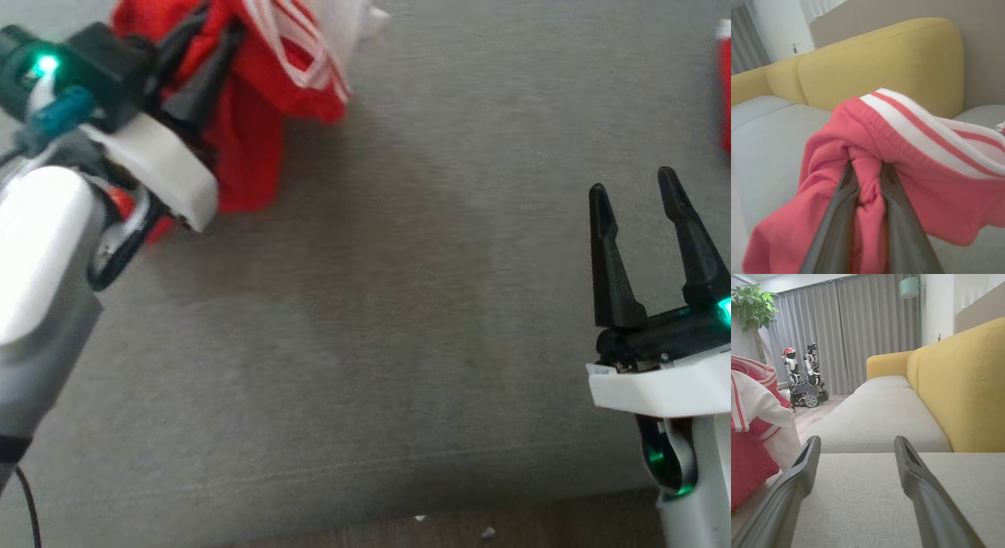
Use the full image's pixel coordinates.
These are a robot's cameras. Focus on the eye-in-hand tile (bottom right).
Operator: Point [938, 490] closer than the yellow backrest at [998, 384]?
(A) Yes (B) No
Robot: A
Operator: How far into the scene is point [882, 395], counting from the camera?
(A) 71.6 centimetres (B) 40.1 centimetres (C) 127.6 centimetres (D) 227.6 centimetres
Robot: C
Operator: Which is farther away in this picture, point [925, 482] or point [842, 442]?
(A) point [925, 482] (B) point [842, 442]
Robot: B
